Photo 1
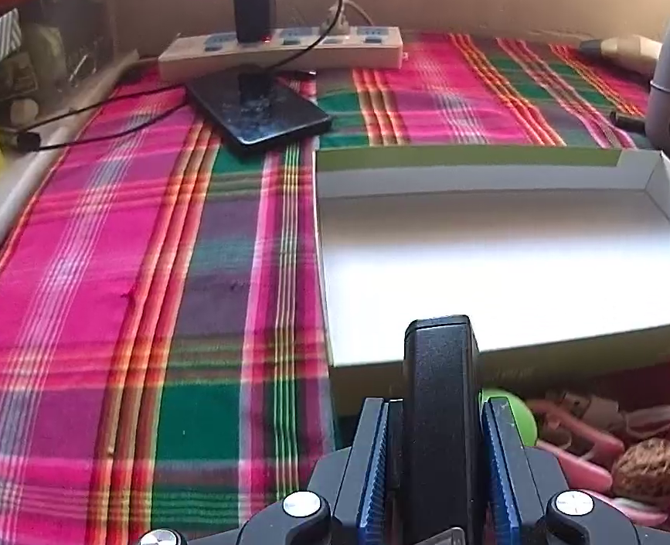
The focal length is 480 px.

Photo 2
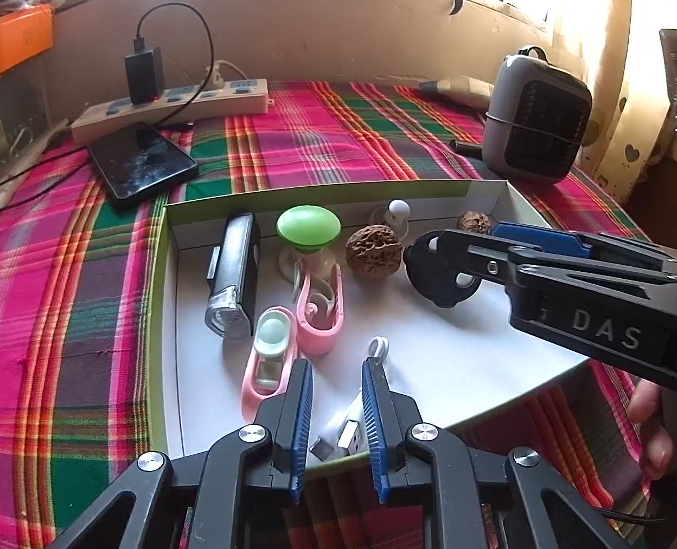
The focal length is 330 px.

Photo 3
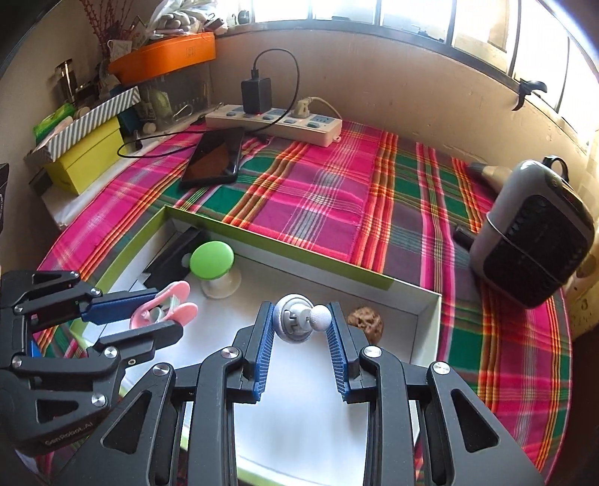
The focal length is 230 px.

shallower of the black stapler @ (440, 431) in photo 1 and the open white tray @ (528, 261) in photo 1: black stapler
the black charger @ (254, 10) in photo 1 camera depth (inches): 16.9
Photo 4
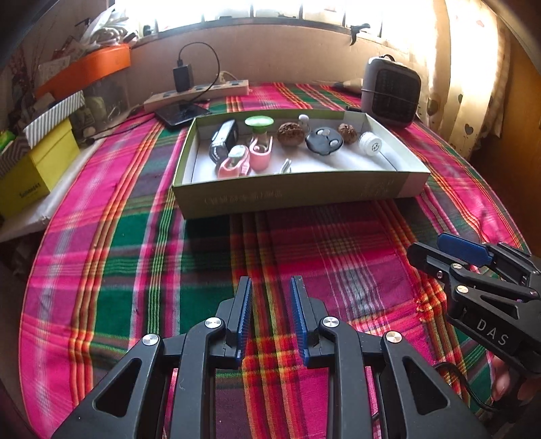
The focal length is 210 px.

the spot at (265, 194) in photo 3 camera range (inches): 9.7
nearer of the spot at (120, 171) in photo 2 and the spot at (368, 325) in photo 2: spot at (368, 325) in photo 2
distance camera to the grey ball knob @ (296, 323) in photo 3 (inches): 4.3
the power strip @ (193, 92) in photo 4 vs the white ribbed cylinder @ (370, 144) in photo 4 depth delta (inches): 6.0
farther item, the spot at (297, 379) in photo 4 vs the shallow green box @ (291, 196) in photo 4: shallow green box @ (291, 196) in photo 4
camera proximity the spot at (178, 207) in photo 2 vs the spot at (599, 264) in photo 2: spot at (599, 264) in photo 2
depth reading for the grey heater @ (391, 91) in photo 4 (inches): 10.4
